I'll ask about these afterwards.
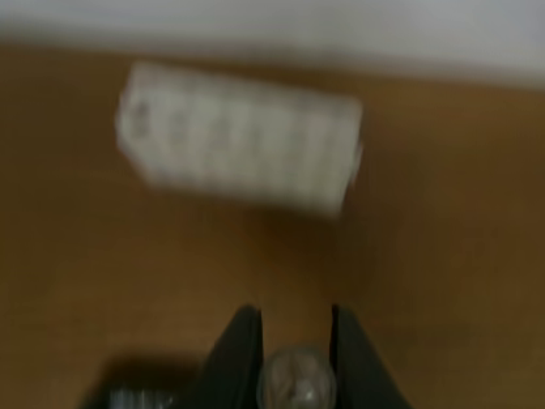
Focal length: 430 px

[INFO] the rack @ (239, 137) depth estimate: 32 centimetres
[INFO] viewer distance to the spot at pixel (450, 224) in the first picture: 39 centimetres
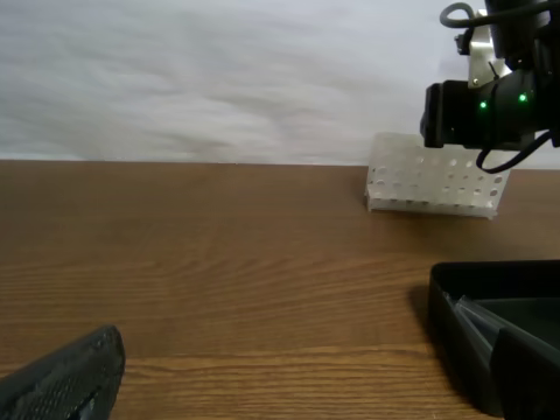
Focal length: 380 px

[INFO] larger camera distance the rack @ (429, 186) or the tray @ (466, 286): The rack
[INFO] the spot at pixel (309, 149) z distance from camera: 63 centimetres
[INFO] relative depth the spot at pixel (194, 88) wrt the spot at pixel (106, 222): 10 centimetres
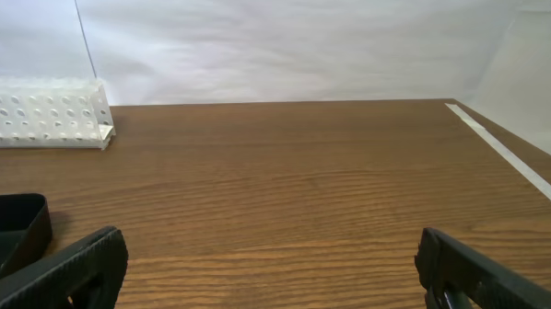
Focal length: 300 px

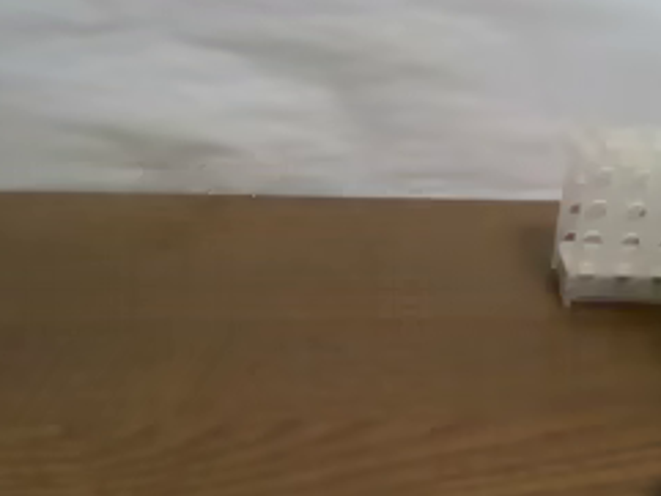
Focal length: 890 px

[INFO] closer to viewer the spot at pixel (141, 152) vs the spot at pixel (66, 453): The spot at pixel (66, 453)
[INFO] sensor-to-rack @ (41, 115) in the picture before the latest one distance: 41 centimetres
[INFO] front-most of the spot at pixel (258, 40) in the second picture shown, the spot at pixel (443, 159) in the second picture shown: The spot at pixel (443, 159) in the second picture shown
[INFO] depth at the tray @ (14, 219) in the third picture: 30 centimetres
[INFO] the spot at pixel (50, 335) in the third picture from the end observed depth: 33 centimetres
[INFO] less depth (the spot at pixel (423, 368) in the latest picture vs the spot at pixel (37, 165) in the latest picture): The spot at pixel (423, 368) in the latest picture
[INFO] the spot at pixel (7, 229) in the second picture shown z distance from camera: 46 centimetres
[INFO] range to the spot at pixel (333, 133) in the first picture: 32 centimetres
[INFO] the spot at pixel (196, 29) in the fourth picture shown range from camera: 60 centimetres
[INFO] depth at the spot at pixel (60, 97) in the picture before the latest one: 40 centimetres
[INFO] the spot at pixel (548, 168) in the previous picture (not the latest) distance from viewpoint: 48 centimetres
